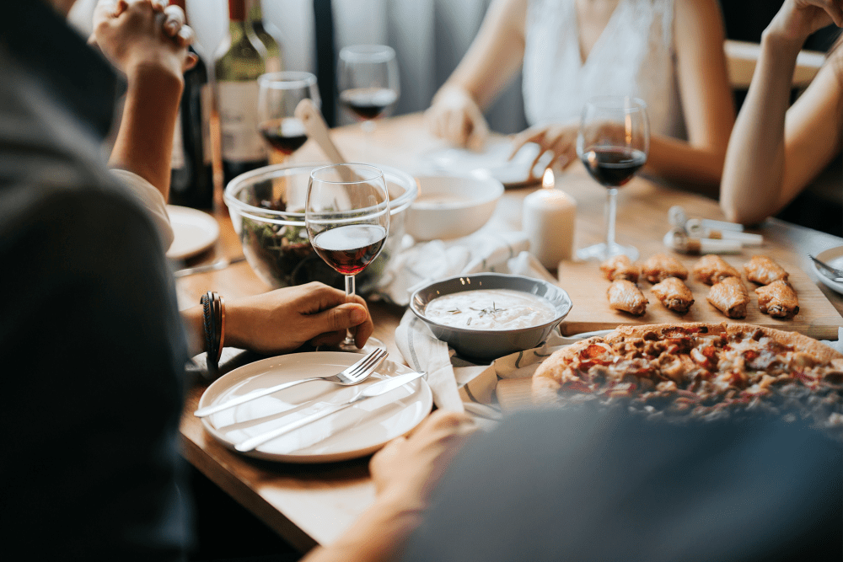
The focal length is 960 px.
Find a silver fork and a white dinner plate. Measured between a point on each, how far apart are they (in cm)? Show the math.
Silver fork: at (340, 379), depth ≈ 100.0 cm
White dinner plate: at (308, 400), depth ≈ 97.4 cm
Offset across the image ≈ 3.5 cm
Depth offset = 100.0 − 97.4 = 2.6 cm
Straight-line distance = √(offset across the image² + depth offset²) = √(3.5² + 2.6²) = 4.4 cm
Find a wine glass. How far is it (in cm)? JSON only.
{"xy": [348, 224], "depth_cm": 108.6}
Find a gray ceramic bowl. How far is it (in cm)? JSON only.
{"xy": [491, 337], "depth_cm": 104.2}
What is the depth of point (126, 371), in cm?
66.5
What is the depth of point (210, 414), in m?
0.94
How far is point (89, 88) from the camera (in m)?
0.67
